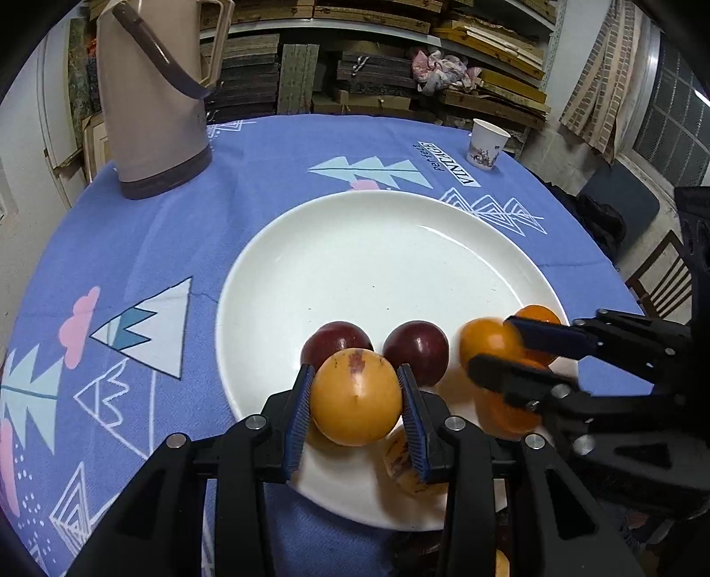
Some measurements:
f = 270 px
camera to the point at (267, 354) distance pls
I need it in centimeters. Answer in a sentence. -> Relative to the camera, the point at (267, 354) sits at a depth of 15.7 cm.
Let me know the depth of the point at (376, 301). I need it in centimeters. Answer in a sentence. -> The point at (376, 301) lies at roughly 20.0 cm from the camera.
What distance is the point at (432, 101) from the camera at in centimeters? Answer in a sentence. -> The point at (432, 101) lies at roughly 106.8 cm from the camera.
